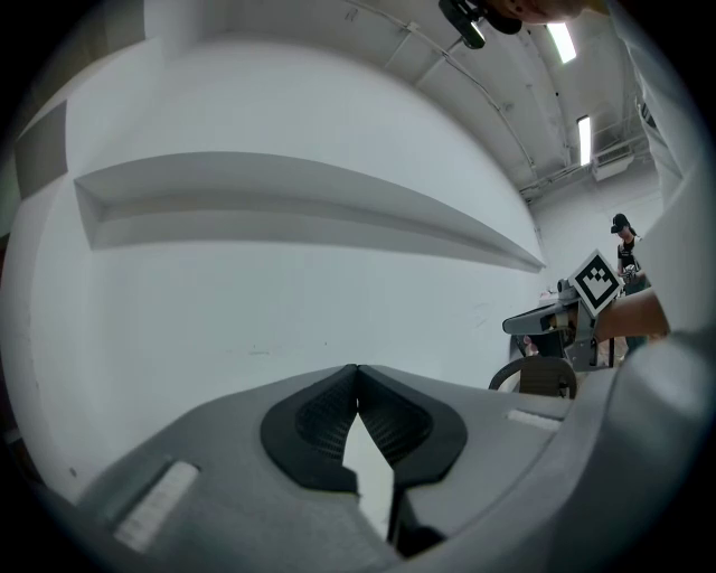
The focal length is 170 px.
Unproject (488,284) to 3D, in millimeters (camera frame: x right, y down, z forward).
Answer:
(891, 6, 981)

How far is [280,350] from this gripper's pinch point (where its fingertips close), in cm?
37.6

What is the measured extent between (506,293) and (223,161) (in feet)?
6.00

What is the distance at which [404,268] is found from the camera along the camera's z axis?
0.64 metres

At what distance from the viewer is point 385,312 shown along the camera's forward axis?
0.56 meters

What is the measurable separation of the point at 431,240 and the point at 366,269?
16.04 inches

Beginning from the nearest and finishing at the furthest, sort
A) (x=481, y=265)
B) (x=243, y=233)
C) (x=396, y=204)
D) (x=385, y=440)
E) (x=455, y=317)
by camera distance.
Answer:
1. (x=385, y=440)
2. (x=243, y=233)
3. (x=396, y=204)
4. (x=455, y=317)
5. (x=481, y=265)

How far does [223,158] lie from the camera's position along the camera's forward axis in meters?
0.27

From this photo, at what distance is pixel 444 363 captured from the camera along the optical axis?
25.97 inches

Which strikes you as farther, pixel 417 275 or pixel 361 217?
pixel 417 275

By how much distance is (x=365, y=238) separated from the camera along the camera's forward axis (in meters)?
0.58

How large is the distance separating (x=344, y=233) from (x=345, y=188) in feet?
0.47

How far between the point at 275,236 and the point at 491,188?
1.64 m

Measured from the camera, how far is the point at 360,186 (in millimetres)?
467

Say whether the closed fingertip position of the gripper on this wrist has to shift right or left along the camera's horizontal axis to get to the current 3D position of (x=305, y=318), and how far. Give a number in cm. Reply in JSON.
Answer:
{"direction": "left", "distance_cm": 14.8}

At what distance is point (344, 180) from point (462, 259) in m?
0.78

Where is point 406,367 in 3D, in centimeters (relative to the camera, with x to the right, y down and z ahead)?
(17.9, 30.4, 56.3)

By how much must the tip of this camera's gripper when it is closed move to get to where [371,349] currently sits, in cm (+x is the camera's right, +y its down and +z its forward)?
(3.9, 15.7, 40.6)

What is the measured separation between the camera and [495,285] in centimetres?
103.9

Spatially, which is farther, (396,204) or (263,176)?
(396,204)

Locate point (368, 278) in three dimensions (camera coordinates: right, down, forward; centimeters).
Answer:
(3.8, -2.0, 55.7)

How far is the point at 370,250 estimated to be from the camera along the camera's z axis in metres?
0.58

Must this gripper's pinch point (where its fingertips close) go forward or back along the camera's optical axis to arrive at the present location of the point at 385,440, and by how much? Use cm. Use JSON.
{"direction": "back", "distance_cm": 3.6}

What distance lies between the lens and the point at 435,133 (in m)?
0.79

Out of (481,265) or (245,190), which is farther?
(481,265)

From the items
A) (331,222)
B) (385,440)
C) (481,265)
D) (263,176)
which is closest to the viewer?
(385,440)

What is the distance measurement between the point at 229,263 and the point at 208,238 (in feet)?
0.32
